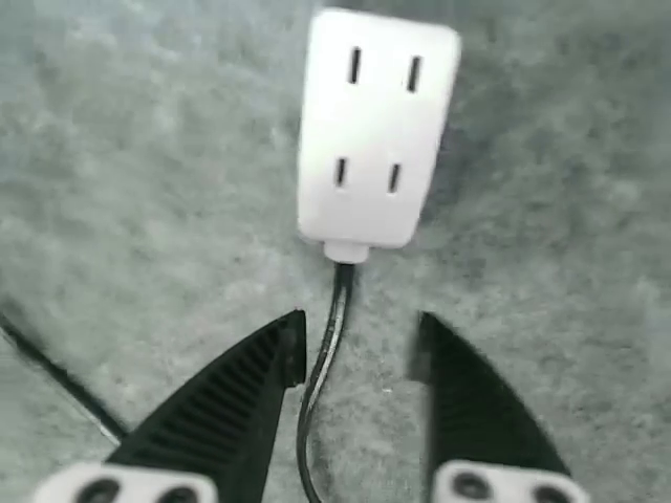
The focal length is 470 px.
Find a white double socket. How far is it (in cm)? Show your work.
Location: (374, 132)
Endpoints: (300, 128), (437, 151)
Size in pixels = √((437 - 300)² + (151 - 128)²) = 139 px
True size ≈ 3.0 cm
Distance = focal length · true size / size in pixels = 470 · 3.0 / 139 = 10.1 cm
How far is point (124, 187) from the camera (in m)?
0.127
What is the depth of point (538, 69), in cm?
11.2
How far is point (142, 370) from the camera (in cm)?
15.2
